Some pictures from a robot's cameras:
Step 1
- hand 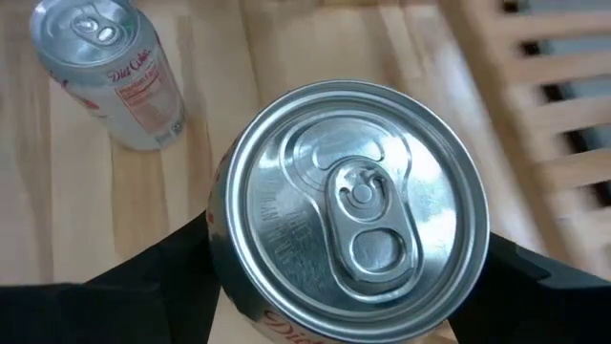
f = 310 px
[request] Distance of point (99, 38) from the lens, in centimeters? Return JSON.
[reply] {"value_cm": 17.2}
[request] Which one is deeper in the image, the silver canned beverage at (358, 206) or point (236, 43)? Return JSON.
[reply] {"value": "point (236, 43)"}
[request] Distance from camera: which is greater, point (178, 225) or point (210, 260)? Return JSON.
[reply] {"value": "point (178, 225)"}
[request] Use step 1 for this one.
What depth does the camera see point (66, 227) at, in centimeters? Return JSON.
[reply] {"value_cm": 24.7}
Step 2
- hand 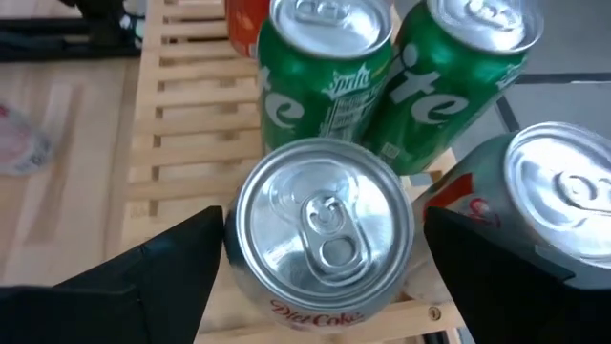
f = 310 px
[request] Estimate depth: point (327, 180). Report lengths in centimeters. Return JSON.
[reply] {"value_cm": 10.6}
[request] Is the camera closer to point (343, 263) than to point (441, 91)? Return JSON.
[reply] {"value": true}
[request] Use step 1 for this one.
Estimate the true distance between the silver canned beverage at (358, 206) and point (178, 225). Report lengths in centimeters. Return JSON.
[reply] {"value_cm": 23.8}
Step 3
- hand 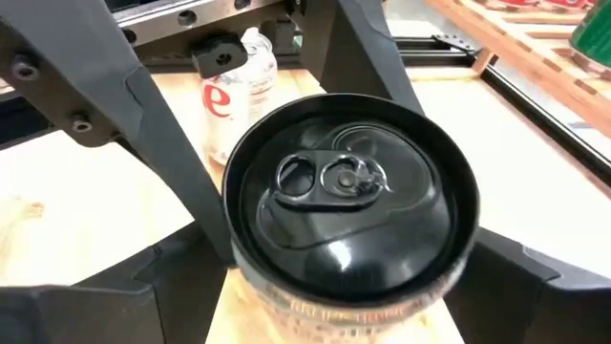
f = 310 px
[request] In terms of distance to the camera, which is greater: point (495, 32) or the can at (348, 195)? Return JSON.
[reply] {"value": "point (495, 32)"}
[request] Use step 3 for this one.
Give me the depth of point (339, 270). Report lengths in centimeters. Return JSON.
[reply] {"value_cm": 6.7}
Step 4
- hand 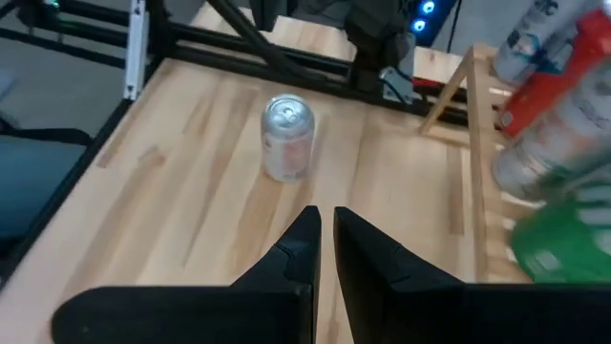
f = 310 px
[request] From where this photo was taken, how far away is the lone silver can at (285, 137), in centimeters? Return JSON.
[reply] {"value_cm": 35.4}
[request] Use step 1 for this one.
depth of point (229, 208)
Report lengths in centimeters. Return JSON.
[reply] {"value_cm": 5.6}
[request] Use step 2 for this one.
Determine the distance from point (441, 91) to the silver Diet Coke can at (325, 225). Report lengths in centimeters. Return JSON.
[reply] {"value_cm": 10.1}
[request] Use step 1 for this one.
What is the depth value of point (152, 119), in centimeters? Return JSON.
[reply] {"value_cm": 22.8}
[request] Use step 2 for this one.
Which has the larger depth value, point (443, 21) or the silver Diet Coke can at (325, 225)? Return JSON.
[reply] {"value": "point (443, 21)"}
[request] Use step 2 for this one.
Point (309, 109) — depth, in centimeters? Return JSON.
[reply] {"value_cm": 14.2}
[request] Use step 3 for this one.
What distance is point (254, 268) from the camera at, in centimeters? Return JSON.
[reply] {"value_cm": 6.7}
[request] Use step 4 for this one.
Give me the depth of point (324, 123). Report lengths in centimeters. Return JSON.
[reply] {"value_cm": 51.2}
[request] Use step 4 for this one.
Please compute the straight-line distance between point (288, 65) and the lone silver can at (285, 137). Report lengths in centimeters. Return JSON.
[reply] {"value_cm": 21.3}
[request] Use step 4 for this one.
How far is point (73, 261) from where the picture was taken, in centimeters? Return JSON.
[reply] {"value_cm": 37.5}
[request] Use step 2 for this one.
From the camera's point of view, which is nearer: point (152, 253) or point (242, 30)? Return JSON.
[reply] {"value": "point (152, 253)"}
